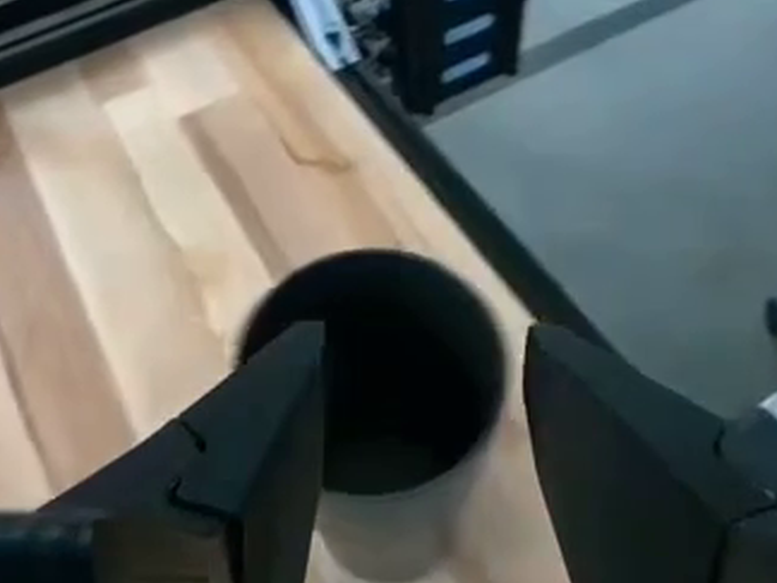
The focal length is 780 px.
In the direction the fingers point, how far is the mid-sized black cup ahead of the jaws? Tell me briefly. Roughly 13.3 centimetres ahead of the tips.
